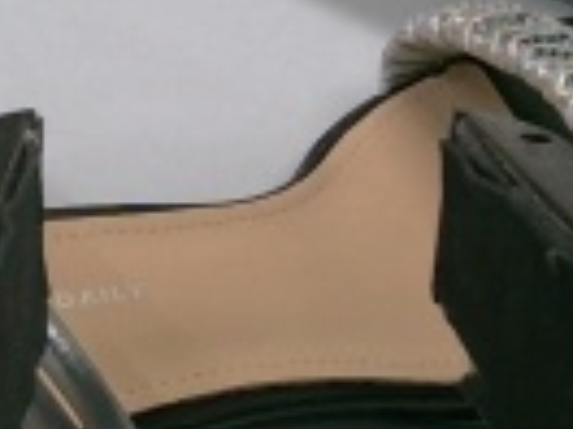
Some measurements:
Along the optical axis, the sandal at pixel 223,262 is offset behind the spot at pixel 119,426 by 46 millimetres.
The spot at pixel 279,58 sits 268 millimetres from the camera.
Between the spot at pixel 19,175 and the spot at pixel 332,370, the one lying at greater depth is the spot at pixel 332,370.
